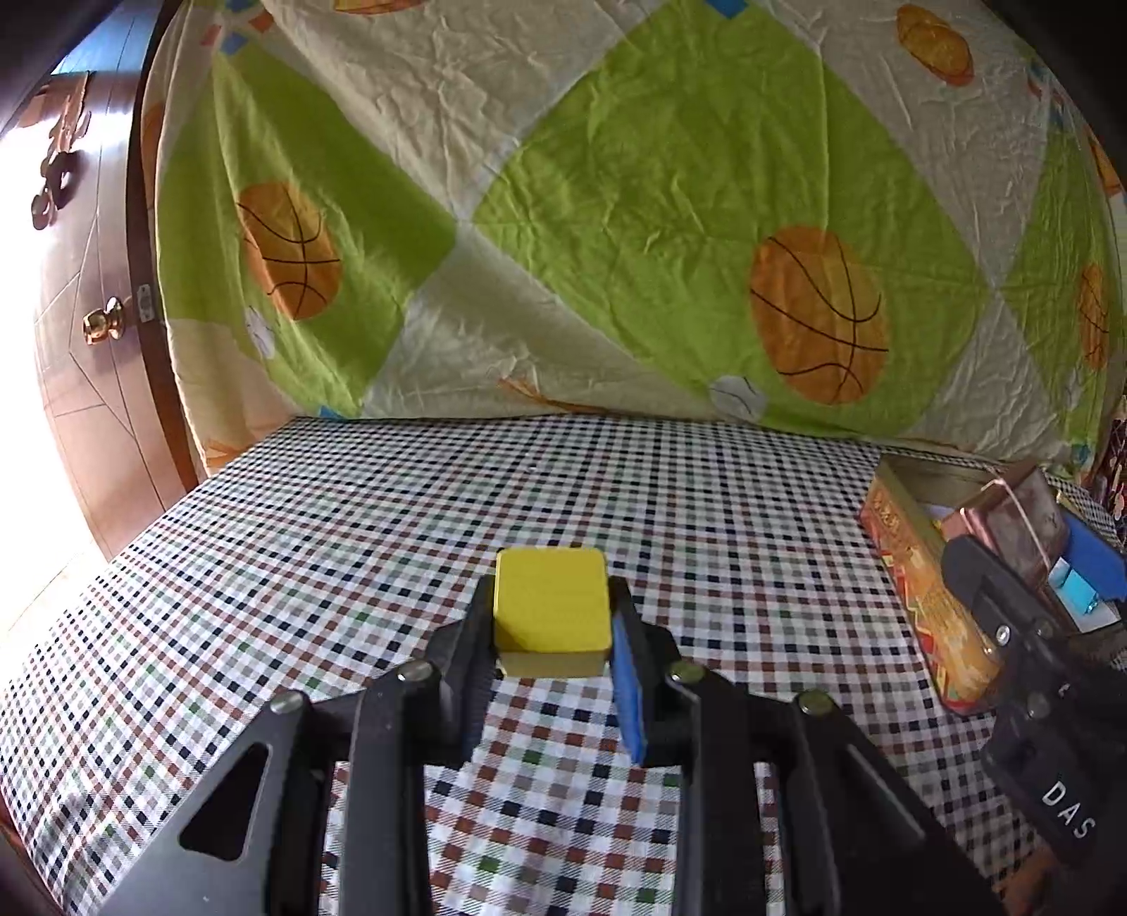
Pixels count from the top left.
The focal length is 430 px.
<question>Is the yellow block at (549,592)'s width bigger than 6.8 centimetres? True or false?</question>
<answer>false</answer>
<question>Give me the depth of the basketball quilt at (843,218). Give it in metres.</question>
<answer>Maybe 0.252 metres.</answer>
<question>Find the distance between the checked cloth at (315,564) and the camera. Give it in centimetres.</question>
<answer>That's 24.3 centimetres.</answer>
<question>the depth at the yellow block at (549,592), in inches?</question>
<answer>The depth is 4.1 inches.</answer>
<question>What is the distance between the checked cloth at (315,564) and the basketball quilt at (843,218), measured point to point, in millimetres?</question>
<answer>Around 487 millimetres.</answer>
